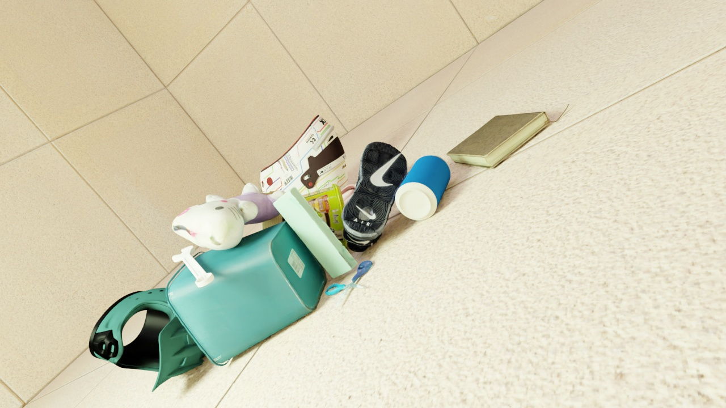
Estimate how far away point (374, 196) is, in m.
1.012
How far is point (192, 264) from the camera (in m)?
0.947
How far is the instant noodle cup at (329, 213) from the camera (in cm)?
112.7
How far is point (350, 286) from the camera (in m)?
0.908
